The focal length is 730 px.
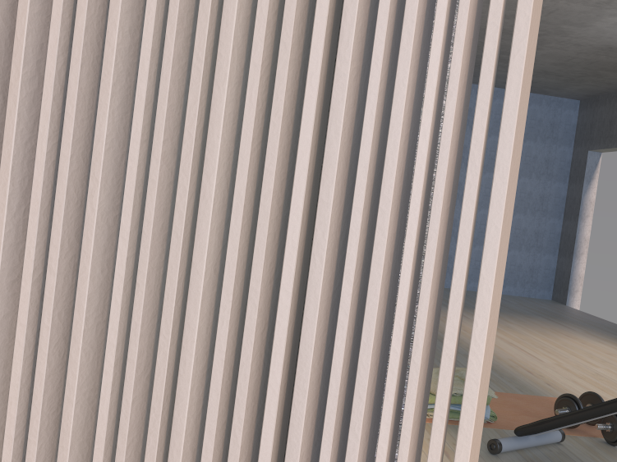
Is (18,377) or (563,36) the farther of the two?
(563,36)

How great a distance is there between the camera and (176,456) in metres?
0.73

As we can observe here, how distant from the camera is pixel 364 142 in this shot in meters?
0.73

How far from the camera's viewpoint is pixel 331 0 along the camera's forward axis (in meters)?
0.72

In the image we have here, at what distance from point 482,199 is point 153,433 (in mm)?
9416

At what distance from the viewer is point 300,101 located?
2.47ft

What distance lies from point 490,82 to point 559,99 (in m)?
9.75

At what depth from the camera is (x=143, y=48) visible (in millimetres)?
704

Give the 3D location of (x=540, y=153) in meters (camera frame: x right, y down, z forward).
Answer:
(3.16, -1.06, 9.82)

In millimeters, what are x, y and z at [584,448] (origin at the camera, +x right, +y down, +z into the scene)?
(1295, 1022, 3379)

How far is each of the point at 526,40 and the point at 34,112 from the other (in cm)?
49

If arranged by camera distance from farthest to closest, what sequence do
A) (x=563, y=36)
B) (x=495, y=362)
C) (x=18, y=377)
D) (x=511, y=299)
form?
1. (x=511, y=299)
2. (x=563, y=36)
3. (x=495, y=362)
4. (x=18, y=377)

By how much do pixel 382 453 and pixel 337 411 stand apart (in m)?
0.07

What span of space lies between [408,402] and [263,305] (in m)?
0.18

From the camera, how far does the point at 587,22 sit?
20.0 feet

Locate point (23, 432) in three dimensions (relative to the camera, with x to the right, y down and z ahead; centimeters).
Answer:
(-28, 20, 72)

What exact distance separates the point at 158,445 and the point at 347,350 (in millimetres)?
210

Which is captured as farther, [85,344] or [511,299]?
[511,299]

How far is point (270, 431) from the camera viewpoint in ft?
2.42

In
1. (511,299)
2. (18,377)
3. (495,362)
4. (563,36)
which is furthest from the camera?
(511,299)

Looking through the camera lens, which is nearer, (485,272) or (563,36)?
(485,272)

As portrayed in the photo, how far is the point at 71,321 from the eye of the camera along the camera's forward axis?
0.74 metres

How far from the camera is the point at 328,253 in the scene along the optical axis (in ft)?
2.41
